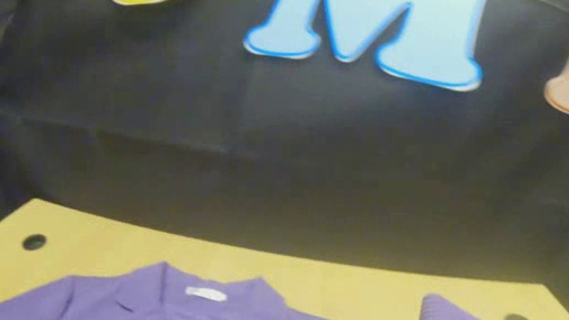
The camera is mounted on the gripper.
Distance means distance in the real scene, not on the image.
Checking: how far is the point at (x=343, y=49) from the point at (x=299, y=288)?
They're about 15.6 inches apart.
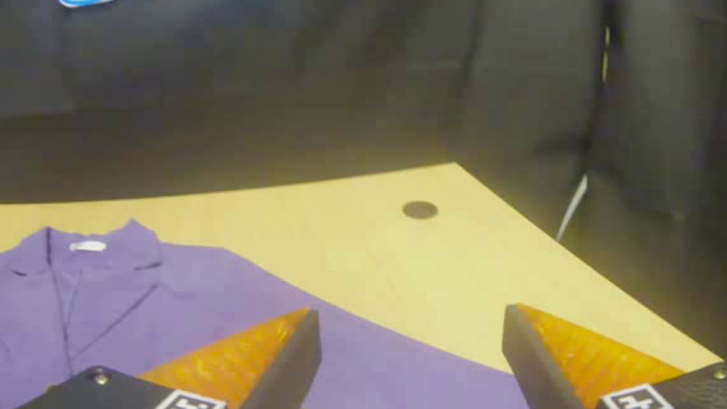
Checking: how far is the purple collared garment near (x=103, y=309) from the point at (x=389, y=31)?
They're about 22.7 inches apart.
